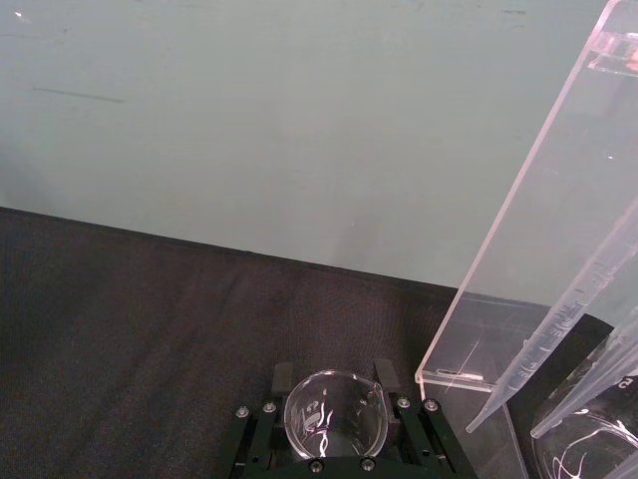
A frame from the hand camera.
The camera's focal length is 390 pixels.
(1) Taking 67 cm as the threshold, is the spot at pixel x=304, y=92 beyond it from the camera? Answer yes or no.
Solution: no
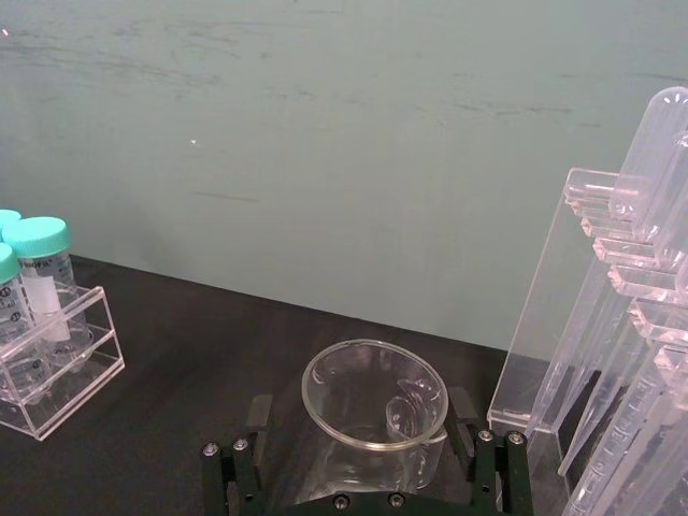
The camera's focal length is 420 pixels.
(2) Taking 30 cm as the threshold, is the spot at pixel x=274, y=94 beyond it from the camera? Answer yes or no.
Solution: yes
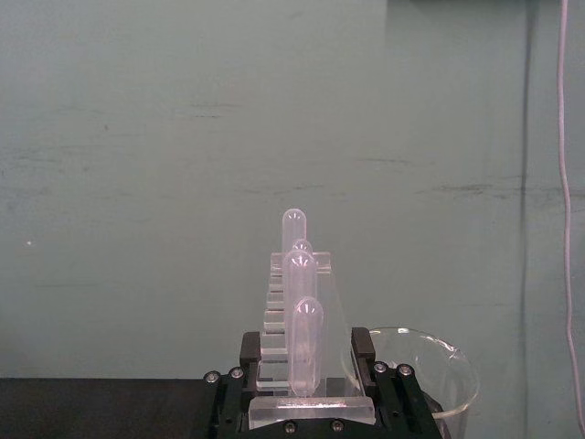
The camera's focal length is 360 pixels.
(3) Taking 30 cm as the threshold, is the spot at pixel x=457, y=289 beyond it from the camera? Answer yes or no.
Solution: yes
